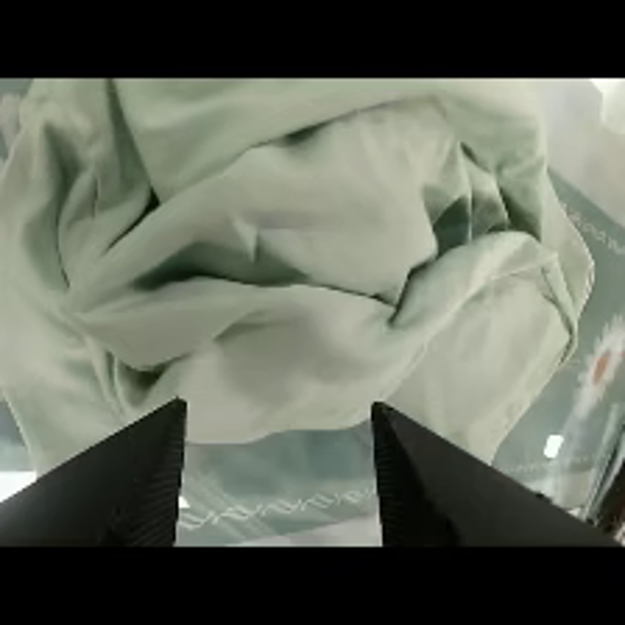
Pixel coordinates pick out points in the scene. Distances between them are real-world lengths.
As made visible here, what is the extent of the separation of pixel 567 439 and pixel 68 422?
1.872 feet

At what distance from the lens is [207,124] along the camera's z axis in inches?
9.80

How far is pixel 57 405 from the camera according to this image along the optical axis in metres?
0.247

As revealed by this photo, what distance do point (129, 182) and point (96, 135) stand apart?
2.1 centimetres

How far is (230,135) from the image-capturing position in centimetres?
25.4

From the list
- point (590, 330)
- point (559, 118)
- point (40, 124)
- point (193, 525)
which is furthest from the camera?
point (590, 330)

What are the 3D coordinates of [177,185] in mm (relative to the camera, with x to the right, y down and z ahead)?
(-42, -51, 250)

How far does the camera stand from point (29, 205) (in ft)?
0.713

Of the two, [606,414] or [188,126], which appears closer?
[188,126]

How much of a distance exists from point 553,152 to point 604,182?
4.20 inches

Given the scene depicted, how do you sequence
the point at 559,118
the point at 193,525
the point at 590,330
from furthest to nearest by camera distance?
the point at 590,330 → the point at 559,118 → the point at 193,525

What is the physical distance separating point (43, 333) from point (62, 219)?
1.60 inches

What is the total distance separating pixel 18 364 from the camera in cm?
23.0

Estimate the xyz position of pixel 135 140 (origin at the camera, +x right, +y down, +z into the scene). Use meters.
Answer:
(-0.055, -0.064, 0.236)

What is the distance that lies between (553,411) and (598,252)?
154 mm

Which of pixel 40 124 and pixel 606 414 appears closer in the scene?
pixel 40 124

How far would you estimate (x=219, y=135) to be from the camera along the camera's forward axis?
25.2cm

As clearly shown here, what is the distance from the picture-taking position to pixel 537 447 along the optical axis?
631 mm

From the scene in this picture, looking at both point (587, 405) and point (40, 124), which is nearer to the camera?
point (40, 124)

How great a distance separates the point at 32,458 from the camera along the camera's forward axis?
24.5cm

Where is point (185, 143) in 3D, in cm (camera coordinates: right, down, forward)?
(-3.9, -6.6, 24.6)

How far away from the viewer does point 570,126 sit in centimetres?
47.7

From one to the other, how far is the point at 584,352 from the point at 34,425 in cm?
54.0
